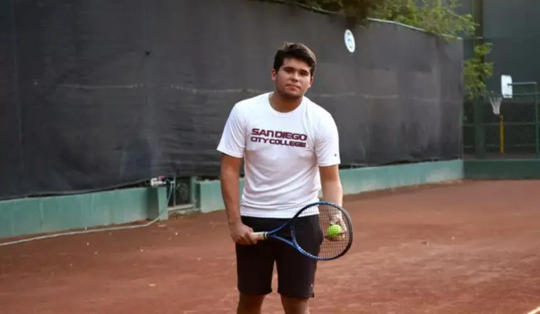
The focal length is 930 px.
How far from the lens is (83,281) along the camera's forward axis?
8109 mm

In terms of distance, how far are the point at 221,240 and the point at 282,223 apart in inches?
243

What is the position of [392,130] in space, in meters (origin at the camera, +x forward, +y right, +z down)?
(19.00, 2.49, -0.54)

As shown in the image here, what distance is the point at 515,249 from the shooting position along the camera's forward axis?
980 cm

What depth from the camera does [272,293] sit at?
7395 millimetres

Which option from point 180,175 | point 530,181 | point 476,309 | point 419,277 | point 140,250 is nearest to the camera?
point 476,309

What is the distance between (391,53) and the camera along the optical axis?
19094 millimetres

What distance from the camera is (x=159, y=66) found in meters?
12.6

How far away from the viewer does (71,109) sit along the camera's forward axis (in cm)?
1130

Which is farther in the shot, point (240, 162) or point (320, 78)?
point (320, 78)

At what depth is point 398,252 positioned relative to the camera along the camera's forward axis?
960 cm

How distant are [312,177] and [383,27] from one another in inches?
575

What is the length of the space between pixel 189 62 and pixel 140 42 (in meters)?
1.07

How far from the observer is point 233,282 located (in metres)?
7.92

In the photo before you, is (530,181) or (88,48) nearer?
(88,48)

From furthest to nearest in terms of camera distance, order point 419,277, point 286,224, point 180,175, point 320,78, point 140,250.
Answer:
point 320,78, point 180,175, point 140,250, point 419,277, point 286,224

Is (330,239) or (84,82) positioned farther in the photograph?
(84,82)

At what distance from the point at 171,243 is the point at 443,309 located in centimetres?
461

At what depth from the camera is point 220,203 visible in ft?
46.5

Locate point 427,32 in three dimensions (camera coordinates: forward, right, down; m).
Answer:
(20.73, 3.51, -2.76)

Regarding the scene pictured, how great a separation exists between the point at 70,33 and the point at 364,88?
7.93 metres

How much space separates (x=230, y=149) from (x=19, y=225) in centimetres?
676

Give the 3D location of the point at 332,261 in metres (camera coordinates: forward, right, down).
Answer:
(9.03, 0.61, 1.01)
